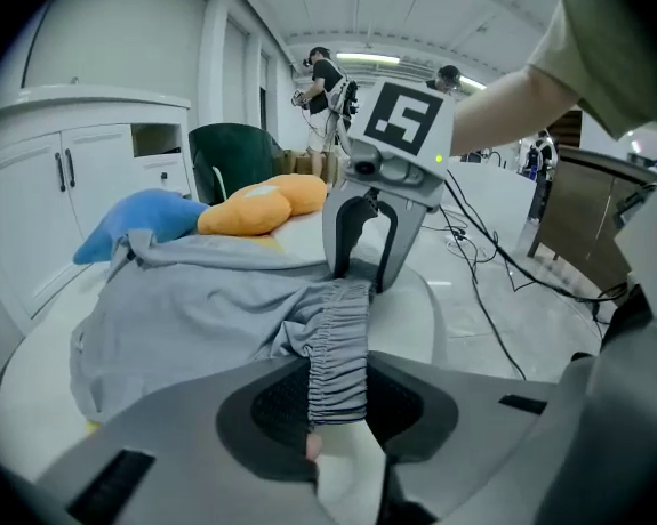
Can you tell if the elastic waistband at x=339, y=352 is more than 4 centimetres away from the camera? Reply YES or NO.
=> YES.
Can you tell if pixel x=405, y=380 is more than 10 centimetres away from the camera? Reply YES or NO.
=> NO.
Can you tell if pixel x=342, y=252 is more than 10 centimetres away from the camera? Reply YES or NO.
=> YES.
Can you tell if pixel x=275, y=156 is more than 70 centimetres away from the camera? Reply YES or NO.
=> YES.
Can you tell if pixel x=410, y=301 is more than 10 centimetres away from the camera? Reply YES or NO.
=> YES.
